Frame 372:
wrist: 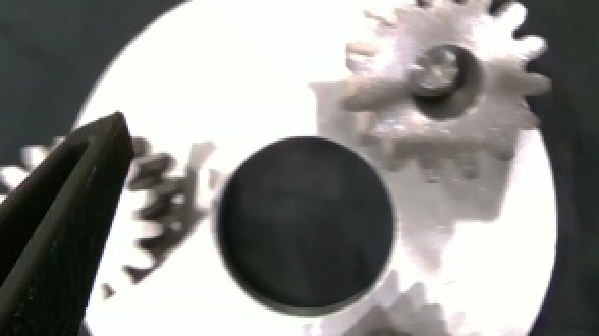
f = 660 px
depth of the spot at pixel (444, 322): 18.1 centimetres
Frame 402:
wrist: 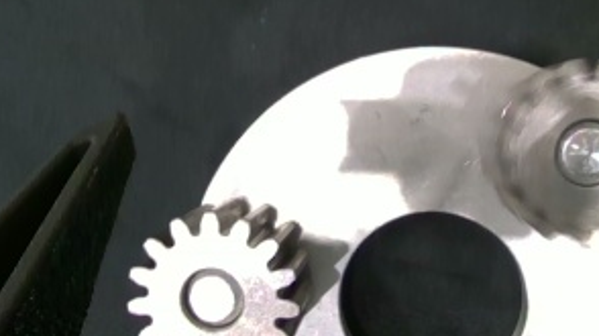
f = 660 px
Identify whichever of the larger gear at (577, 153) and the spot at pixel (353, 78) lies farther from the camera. The spot at pixel (353, 78)
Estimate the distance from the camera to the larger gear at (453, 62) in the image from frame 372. 14.6 centimetres
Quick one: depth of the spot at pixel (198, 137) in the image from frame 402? 19.5 centimetres
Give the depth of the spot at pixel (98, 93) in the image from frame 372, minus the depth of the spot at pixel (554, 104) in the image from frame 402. 3.0 centimetres
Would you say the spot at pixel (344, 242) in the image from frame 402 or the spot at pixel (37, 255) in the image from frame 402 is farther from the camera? The spot at pixel (344, 242) in the image from frame 402
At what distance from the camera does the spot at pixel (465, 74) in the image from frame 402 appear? 17.1 centimetres
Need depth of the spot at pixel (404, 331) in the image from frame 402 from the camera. 18.5 centimetres
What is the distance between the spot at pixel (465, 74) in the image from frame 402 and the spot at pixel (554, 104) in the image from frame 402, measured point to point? 2.6 centimetres
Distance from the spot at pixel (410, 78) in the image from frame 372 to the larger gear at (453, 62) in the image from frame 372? 1.2 centimetres
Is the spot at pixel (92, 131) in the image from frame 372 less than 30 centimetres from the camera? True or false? True
